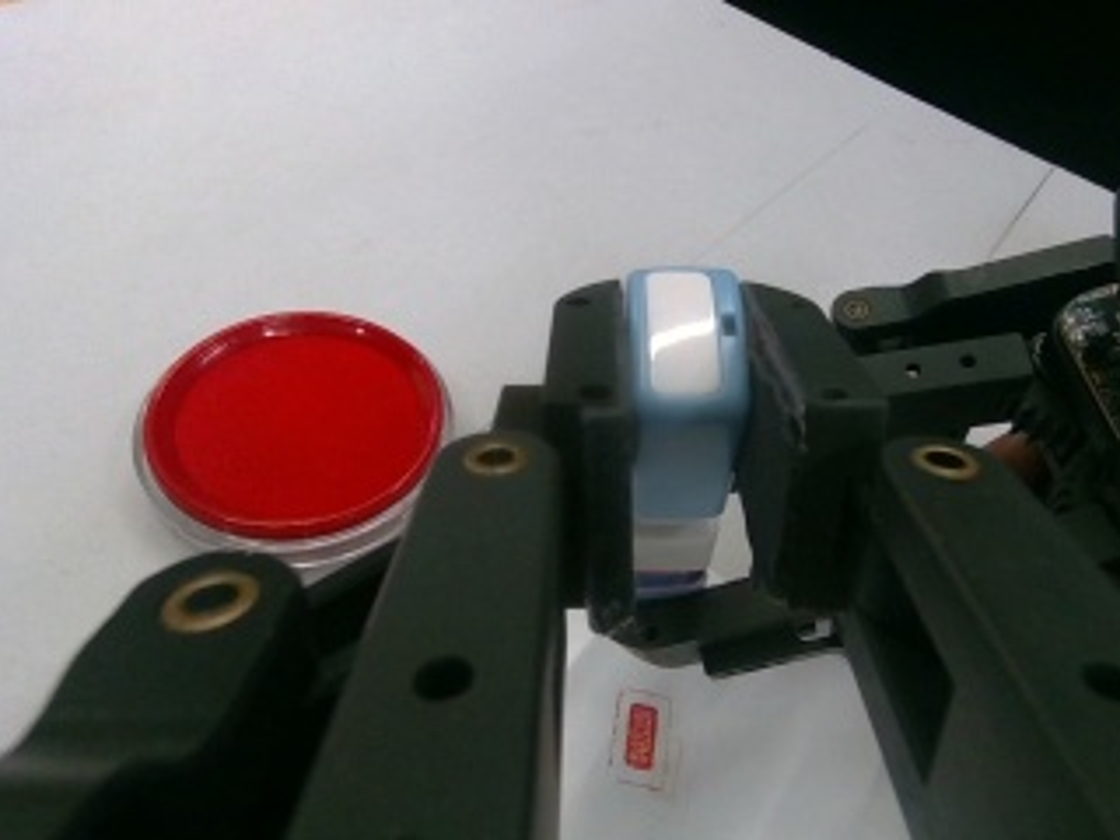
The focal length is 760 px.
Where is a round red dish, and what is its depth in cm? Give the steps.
Position in the image: (295, 414)
Edges: (145, 425), (442, 425)
Size in the image = 442 - 145 = 297 px
Physical size: about 7.3 cm
Depth = focal length * physical size / size in the image = 760 * 7.3 / 297 = 18.7 cm
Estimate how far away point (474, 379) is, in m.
0.241
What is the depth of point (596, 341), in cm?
9.7
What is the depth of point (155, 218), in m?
0.257
